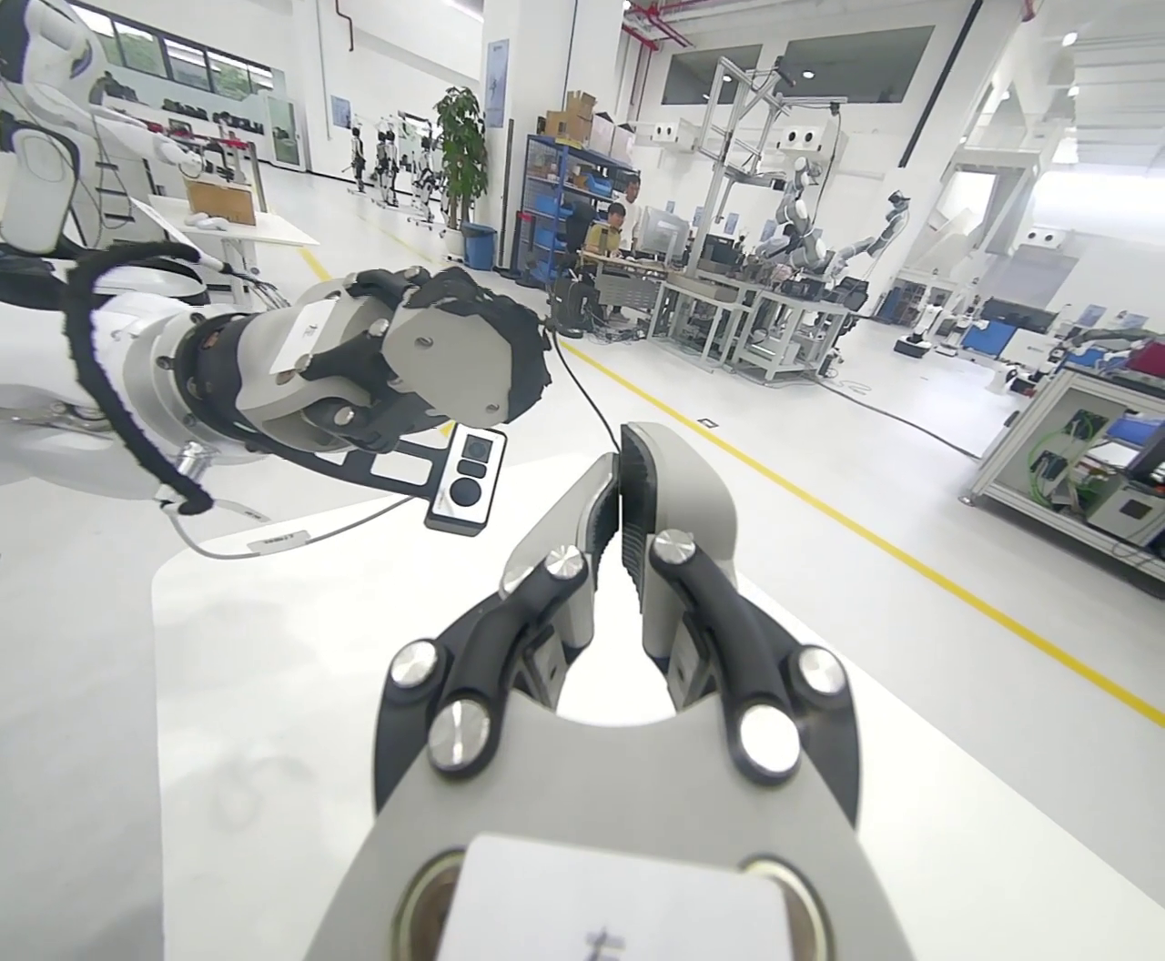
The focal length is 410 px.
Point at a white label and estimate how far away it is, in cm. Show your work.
Position in the image: (528, 899)
Edges: (454, 898), (781, 898)
Span in pixels = 781 - 454 = 327 px
True span: about 3.6 cm
Depth = focal length * true span / span in pixels = 410 * 3.6 / 327 = 4.5 cm
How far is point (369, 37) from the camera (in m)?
5.249
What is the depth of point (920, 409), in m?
4.304
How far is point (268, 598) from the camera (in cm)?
42.2
